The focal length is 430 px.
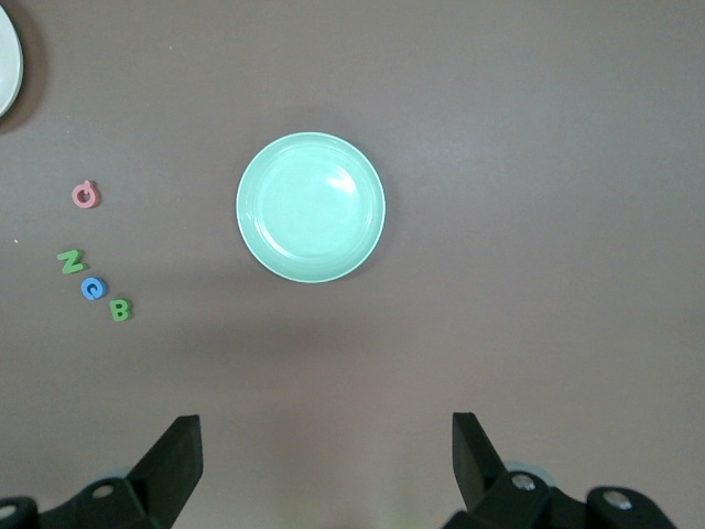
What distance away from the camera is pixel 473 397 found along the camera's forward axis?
0.624 meters

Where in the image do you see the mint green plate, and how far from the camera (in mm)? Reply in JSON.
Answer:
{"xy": [311, 208], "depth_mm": 590}

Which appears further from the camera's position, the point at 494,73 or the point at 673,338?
the point at 673,338

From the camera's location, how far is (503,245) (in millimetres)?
592

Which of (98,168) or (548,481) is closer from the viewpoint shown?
(98,168)

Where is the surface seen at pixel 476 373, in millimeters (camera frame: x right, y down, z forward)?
(177, 155, 619)

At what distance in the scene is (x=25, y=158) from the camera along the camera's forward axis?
591 millimetres

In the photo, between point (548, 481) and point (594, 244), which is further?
point (548, 481)

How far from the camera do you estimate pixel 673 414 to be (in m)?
0.620

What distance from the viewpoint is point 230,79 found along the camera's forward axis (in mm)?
570

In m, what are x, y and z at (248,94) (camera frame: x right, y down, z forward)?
(-0.144, -0.232, 0.572)

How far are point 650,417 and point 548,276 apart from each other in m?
0.267

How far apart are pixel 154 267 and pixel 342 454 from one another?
392mm

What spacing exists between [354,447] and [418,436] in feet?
0.320

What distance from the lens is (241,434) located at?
0.644 metres

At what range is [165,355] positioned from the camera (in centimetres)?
62.9

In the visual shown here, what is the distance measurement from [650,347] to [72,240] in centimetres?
84.5

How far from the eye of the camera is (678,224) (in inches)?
22.85
